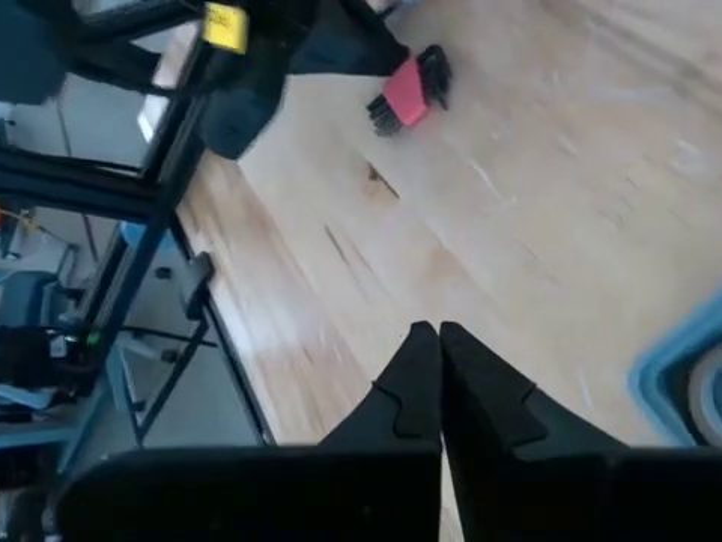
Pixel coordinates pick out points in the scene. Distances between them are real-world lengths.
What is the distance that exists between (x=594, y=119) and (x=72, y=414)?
313.6cm

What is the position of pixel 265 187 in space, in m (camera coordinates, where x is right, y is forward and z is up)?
(-0.073, 0.386, 0.065)

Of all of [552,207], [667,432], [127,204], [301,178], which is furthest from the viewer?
[127,204]

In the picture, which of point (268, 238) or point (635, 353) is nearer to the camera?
point (635, 353)

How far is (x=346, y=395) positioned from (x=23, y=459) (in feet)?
10.512

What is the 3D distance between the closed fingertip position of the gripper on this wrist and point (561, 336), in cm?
11.4

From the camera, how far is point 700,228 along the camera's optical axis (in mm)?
168

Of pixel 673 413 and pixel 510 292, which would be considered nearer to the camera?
pixel 673 413

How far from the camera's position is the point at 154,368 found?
2182 millimetres

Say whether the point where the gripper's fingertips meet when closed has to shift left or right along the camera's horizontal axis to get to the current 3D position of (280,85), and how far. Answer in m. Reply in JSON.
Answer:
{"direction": "left", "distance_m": 0.054}

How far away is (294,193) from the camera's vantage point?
356mm

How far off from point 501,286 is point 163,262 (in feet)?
1.258

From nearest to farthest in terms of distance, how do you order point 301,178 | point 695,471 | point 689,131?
point 695,471 < point 689,131 < point 301,178

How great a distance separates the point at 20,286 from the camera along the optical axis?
209.5cm

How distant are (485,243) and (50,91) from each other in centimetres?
19.1

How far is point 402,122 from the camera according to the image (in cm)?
28.3

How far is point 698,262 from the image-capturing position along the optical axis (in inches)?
6.56

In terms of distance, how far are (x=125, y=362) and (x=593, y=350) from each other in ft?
8.381

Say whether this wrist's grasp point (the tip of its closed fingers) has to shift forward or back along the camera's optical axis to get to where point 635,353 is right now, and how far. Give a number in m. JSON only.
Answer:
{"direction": "forward", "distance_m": 0.071}

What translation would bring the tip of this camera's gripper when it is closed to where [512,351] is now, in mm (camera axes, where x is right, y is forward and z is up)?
(50, 109, -18)

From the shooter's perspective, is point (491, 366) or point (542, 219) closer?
point (491, 366)

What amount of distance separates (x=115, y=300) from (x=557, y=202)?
1.563ft

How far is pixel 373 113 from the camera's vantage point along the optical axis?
0.301 metres

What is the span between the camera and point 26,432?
262.2 cm

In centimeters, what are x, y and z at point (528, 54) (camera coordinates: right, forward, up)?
(8.1, 22.8, 10.4)

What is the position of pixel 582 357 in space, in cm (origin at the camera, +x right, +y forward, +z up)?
(9.1, 19.3, -3.6)

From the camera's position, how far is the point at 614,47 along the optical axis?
7.80 inches
